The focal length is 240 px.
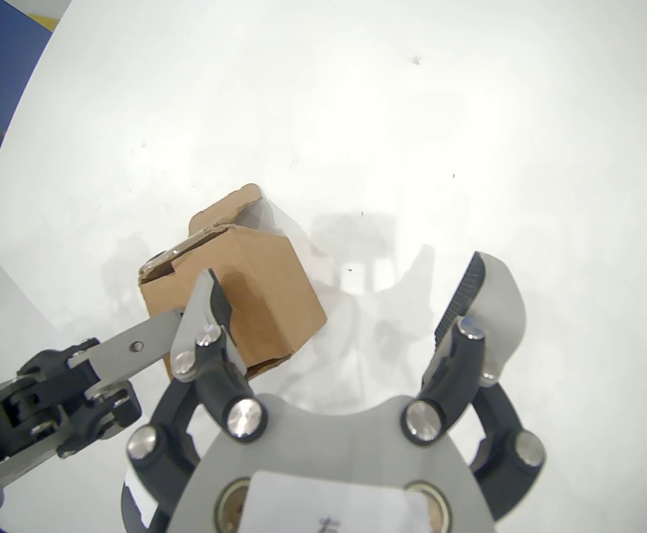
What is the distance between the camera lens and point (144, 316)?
233 mm

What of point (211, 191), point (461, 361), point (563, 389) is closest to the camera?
point (461, 361)

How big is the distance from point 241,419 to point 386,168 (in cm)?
19.3

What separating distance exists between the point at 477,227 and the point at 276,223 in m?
0.16

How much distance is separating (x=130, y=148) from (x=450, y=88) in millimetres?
321

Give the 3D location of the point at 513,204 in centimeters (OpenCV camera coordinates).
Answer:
(13.7, -3.8, 18.2)

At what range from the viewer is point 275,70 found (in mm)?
223

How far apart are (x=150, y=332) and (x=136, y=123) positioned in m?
0.25

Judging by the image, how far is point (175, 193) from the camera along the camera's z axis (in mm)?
234

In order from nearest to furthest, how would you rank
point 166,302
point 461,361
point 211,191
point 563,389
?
point 461,361 → point 166,302 → point 563,389 → point 211,191

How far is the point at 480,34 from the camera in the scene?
192 mm

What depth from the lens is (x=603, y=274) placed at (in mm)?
169

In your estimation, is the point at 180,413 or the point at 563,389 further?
the point at 563,389

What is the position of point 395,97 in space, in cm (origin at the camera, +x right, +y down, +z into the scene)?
(5.3, -13.2, 20.2)

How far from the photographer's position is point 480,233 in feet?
0.61

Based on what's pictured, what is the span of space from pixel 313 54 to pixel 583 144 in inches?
9.23

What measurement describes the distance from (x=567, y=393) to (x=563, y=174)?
163 millimetres

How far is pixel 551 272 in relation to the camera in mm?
175

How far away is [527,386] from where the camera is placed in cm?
17.4

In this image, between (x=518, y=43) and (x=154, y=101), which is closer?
(x=518, y=43)

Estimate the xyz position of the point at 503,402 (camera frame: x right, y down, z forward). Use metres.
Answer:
(0.054, 0.046, 0.074)

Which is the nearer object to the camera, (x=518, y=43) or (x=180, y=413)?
(x=180, y=413)

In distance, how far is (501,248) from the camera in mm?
182
